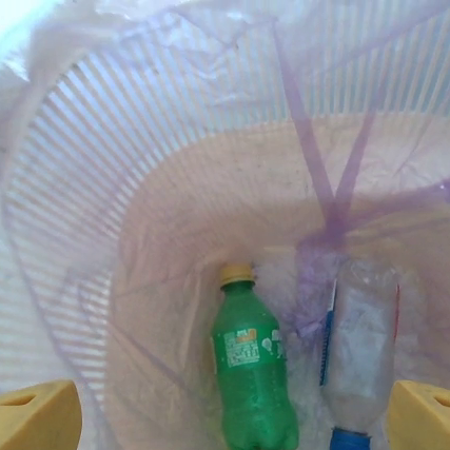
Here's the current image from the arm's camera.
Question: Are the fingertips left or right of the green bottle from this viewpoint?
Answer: left

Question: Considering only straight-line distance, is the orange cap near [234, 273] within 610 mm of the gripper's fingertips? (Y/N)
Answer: Y

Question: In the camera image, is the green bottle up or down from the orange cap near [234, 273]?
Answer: down

